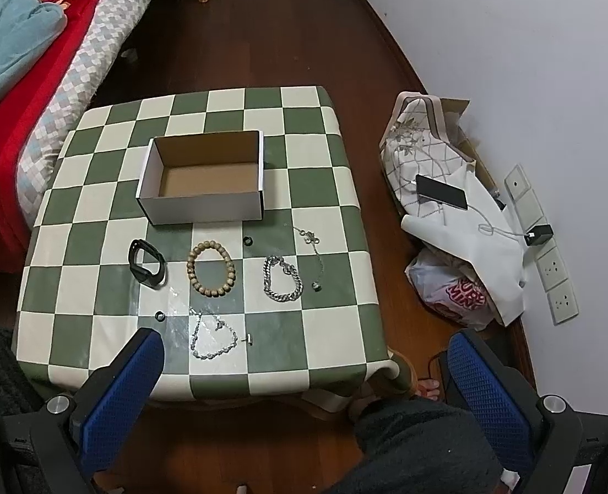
front-most of the empty box located at (204,207), the checkered table located at (331,190): The empty box
sensor-to-point (353,59) distance: 57.5 inches
camera-to-point (143,380) distance: 3.6 inches
point (144,219) or point (372,100) farther away: Point (372,100)
